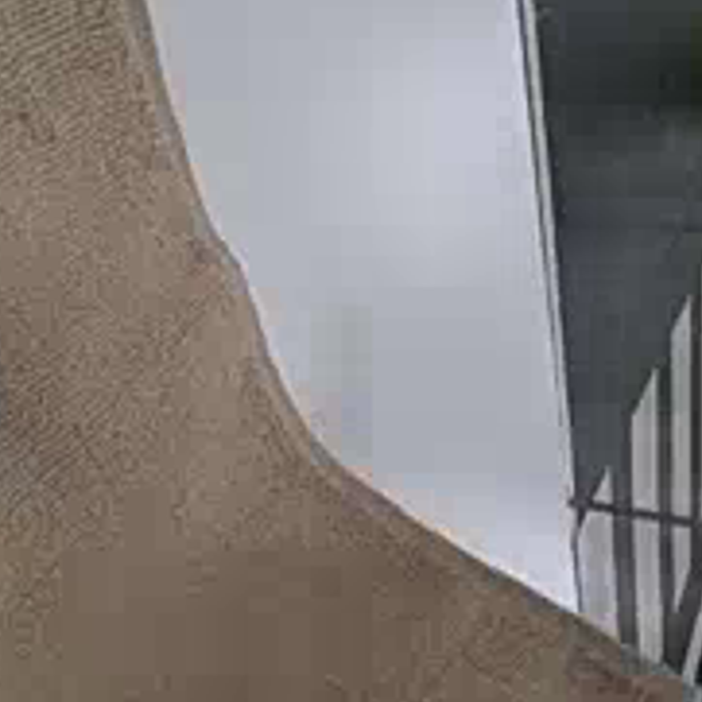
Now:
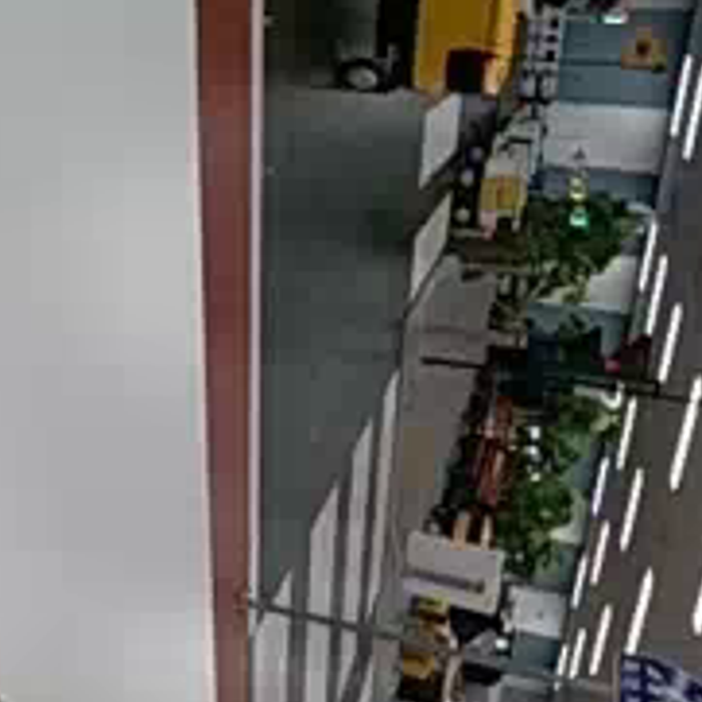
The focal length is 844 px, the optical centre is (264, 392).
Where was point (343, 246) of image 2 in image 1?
[638, 99]
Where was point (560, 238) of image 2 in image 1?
out of view
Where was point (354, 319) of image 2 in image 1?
[660, 185]
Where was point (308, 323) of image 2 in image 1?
[606, 192]
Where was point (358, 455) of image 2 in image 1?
[678, 340]
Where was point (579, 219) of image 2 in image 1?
out of view
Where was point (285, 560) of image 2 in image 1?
[603, 452]
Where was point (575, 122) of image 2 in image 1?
out of view
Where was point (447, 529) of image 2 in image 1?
out of view
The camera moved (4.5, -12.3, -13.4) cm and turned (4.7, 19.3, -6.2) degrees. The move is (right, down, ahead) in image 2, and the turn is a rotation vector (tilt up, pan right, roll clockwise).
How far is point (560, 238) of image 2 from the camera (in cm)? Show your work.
Match in image 1: out of view, so can't triangulate
Depth ≈ 878.6 cm
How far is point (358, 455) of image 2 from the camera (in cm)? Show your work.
Match in image 1: (678, 340)
Lens distortion: small
Without the rotation = (678, 340) rotated by (-4.7, -19.3, 6.2) degrees = (365, 438)
Disparity in y = 438 − 455 = -17 px
Pixels from centre = 438 − 392 = 46 px
Depth = (focal length × move down − pixels from centre × move ahead) ÷ disparity = (844 × (-12.3) − 46 × (-13.4)) ÷ (-17) = (-10381.2 − (-616.4)) ÷ (-17) = -9764.8 ÷ (-17) = 574.4 cm
